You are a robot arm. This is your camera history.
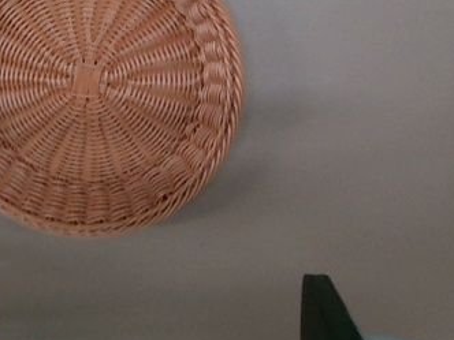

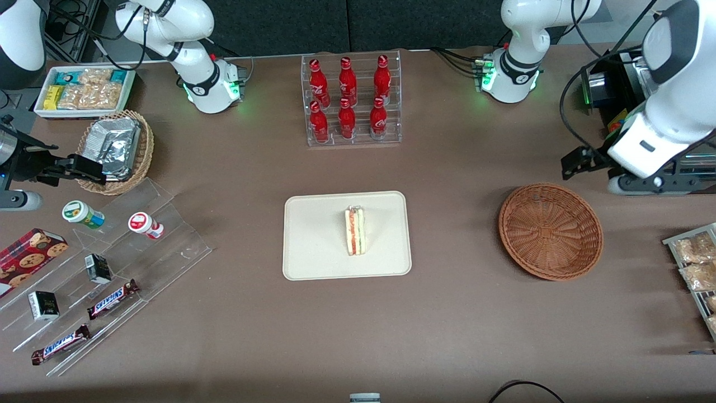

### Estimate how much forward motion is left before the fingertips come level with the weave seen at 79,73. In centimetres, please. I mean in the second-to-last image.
36.4 cm.

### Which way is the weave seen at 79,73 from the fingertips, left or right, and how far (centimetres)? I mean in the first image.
Left 9.2 cm.

